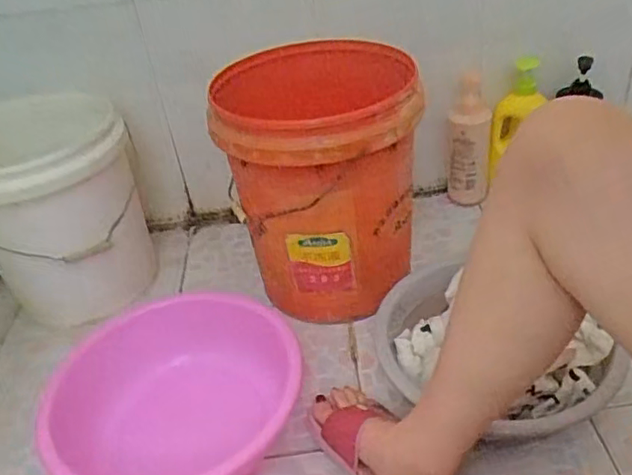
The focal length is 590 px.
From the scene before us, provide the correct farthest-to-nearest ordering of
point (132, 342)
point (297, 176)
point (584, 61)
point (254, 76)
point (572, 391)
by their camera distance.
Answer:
point (584, 61) > point (254, 76) > point (132, 342) > point (297, 176) > point (572, 391)

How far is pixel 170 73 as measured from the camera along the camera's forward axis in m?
1.022

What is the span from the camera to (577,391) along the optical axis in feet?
2.188

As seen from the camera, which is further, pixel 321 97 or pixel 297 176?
pixel 321 97

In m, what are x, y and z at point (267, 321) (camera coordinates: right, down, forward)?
(-0.070, 0.121, 0.856)

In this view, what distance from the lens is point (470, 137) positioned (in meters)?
1.095

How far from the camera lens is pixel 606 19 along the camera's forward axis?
3.470 feet

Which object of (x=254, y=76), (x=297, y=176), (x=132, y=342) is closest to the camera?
(x=297, y=176)

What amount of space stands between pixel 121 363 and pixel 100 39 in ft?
1.562

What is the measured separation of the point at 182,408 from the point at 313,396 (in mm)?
182

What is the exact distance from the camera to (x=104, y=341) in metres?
0.852

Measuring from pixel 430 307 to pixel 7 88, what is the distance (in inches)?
29.51

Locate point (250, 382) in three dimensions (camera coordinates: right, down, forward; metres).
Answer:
(-0.091, 0.204, 0.832)

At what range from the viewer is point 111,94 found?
99.7 centimetres

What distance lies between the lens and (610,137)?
1150mm

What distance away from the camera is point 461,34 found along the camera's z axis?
3.441 feet

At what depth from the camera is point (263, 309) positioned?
0.865m

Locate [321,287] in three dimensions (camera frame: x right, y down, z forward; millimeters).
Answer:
(8, 77, 915)

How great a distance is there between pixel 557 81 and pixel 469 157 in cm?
21.2

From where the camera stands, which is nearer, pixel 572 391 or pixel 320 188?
pixel 572 391

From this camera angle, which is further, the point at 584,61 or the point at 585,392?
the point at 584,61

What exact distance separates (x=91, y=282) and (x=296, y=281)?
0.323 m

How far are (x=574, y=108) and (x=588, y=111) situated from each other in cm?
5.0
